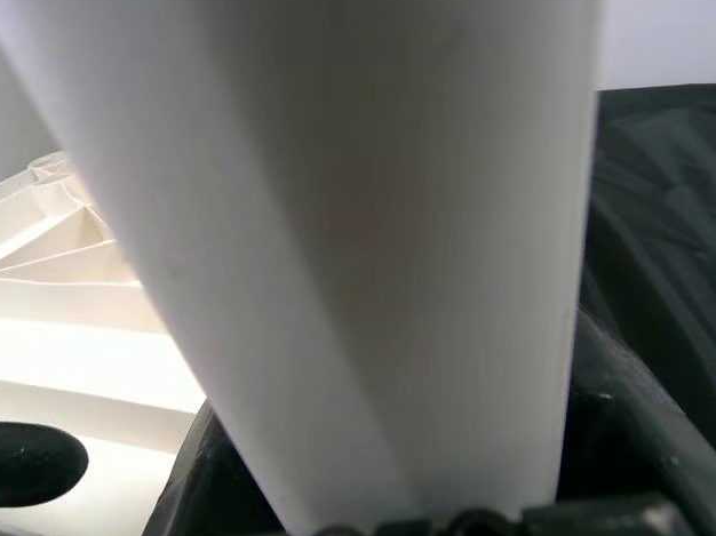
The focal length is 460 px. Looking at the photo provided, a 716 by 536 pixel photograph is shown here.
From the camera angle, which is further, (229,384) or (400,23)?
(229,384)

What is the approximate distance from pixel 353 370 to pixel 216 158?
0.095 ft

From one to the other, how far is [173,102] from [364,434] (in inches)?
1.79

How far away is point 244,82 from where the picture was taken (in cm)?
4.1

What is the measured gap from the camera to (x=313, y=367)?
5.6 centimetres

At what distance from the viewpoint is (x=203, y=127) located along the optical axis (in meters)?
0.044

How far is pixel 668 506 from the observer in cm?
5.2

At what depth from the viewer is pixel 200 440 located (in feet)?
0.215

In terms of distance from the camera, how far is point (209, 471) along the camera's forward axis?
0.204 ft

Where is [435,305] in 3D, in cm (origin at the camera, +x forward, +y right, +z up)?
(5.3, 0.9, -0.4)

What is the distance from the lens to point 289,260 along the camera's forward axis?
1.95 inches

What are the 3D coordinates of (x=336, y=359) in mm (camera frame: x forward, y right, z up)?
(55, -3, -11)

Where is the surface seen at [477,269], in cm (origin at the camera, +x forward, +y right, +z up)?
(5.2, 1.3, 0.0)

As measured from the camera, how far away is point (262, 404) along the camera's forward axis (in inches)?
2.38

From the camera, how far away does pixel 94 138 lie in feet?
0.156

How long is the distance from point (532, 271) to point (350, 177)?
0.025 meters
